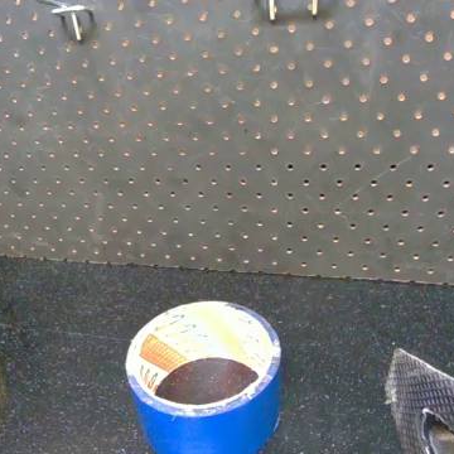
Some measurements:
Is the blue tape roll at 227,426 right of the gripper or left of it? Right
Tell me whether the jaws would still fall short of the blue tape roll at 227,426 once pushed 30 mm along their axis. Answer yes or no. Yes
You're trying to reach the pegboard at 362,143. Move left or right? Right
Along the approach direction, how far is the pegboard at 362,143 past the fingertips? 24.9 cm
